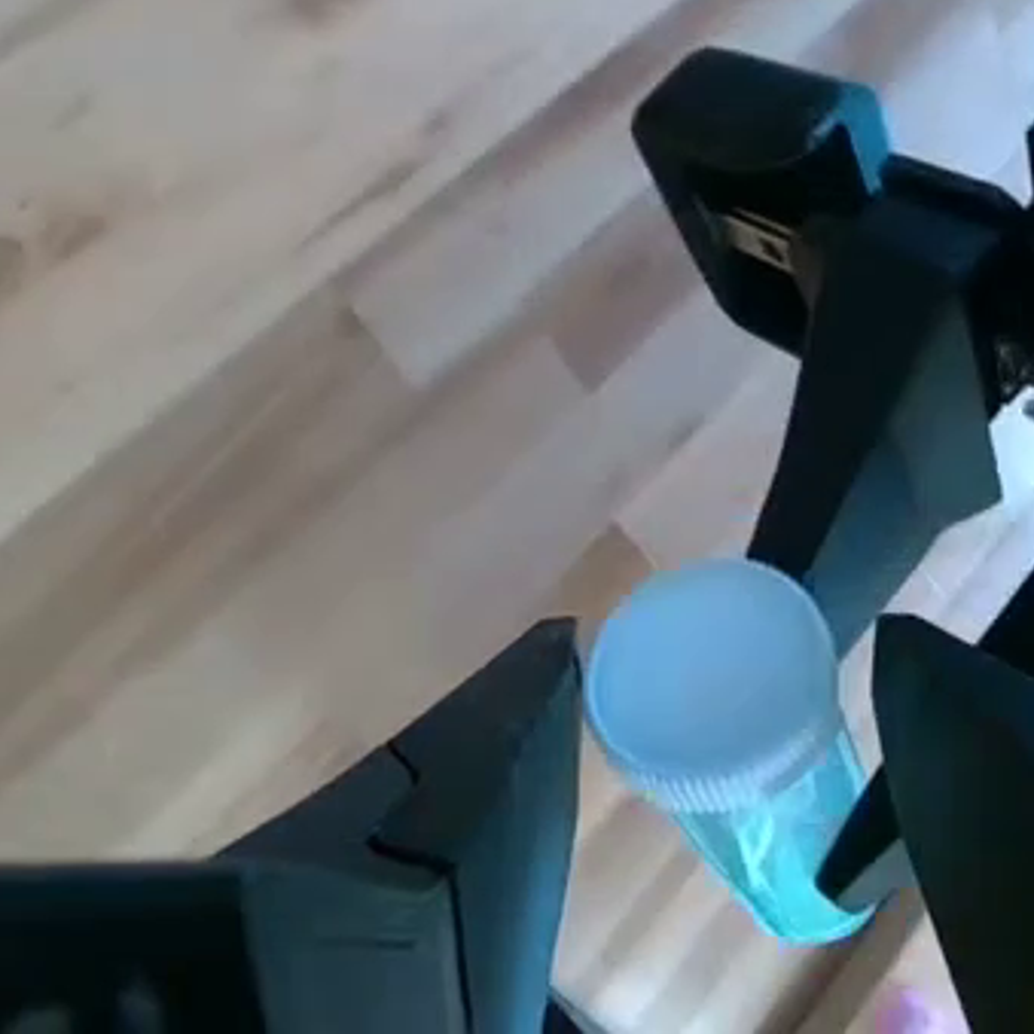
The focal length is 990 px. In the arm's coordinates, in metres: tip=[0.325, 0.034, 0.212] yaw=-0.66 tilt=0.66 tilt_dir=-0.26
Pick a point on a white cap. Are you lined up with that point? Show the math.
White cap: at (709, 678)
Where the gripper would land if lowered vertically: (706, 638)
Error right in the image ≈ -0.001 m
Error up in the image ≈ -0.004 m
Image right, in the arm's axes = (cos(yaw), sin(yaw)) = (cos(-0.66), sin(-0.66)) = (0.790, -0.613)
Image up, in the arm's axes = (-sin(yaw), cos(yaw)) = (0.613, 0.790)
Move = error right · image right + error up · image up = -0.001 · (0.790, -0.613) + (-0.004) · (0.613, 0.790) = (-0.003, -0.003) m
Target = tip + move = (0.325, 0.034) + (-0.003, -0.003) = (0.322, 0.031) m
Distance to move = √((-0.003)² + (-0.003)²) = 0.004 m
Lined up (within 0.02 m)? 0.004 < 0.02, so yes
